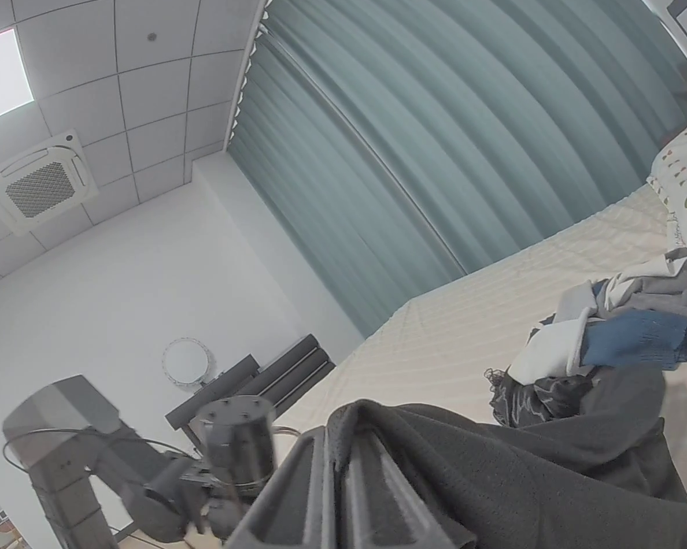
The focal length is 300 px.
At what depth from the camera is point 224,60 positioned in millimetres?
2160

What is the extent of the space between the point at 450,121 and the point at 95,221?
11.700 ft

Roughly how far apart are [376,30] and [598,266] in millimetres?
1728

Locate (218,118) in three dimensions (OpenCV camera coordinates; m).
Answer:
(-1.301, -1.655, 2.789)

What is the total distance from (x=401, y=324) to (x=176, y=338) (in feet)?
7.865

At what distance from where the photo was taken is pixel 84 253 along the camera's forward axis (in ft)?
8.584

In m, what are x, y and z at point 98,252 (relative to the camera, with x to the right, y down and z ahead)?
(-2.693, -0.242, 2.695)

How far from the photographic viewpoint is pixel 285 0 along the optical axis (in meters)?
1.729

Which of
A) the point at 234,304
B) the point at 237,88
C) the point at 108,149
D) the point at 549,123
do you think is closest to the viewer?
the point at 549,123

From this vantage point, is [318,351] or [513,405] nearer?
[513,405]

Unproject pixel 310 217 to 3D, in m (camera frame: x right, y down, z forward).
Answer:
(-0.325, -0.560, 2.910)

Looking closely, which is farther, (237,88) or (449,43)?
(237,88)

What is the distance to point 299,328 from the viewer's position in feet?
10.647

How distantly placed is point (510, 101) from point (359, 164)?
1148 millimetres

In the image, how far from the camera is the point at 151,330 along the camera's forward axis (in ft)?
8.942

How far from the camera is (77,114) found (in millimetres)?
1568

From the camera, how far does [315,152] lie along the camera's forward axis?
2406 mm

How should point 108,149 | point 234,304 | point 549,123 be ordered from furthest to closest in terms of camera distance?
1. point 234,304
2. point 108,149
3. point 549,123

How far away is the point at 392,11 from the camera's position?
1.370 meters

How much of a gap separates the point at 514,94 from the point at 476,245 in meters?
0.932

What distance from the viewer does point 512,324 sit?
80.3 centimetres

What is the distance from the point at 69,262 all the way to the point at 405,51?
3.685m

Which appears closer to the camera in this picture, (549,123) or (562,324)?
(562,324)
